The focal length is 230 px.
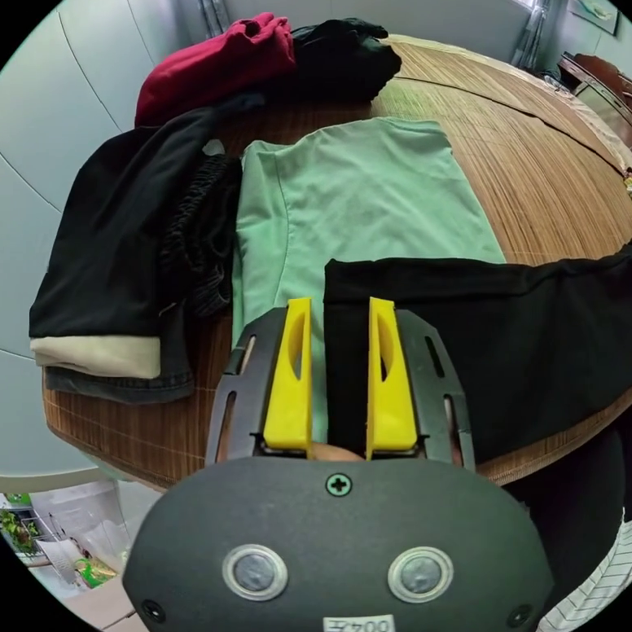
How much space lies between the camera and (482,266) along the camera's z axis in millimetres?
211

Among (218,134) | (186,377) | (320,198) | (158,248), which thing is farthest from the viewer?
(218,134)

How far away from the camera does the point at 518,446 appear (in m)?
0.160

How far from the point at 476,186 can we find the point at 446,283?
215mm

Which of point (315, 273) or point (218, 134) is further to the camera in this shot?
point (218, 134)

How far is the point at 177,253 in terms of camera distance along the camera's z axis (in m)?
0.153

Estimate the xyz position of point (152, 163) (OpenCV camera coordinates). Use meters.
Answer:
(-0.188, -0.166, 0.186)

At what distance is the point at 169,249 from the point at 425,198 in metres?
0.300

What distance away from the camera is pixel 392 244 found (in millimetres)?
240

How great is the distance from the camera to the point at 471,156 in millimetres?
291

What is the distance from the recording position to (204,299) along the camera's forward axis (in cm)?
22.9

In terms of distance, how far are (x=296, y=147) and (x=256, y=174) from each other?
0.076 meters

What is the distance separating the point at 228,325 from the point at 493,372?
28.6 cm

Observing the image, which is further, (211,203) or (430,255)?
(430,255)

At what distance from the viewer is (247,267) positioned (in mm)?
228

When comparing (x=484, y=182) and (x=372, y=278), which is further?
(x=484, y=182)

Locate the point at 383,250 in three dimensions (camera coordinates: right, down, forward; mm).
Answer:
(73, -72, 239)

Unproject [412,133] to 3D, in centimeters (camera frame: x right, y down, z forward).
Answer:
(14.7, -28.9, 27.2)

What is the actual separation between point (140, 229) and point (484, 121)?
68.2 cm

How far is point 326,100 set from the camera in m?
0.360

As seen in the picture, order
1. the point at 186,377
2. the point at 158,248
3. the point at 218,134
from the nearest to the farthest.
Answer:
the point at 158,248, the point at 186,377, the point at 218,134

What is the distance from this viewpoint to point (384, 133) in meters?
0.281

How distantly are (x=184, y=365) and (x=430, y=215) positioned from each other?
332mm
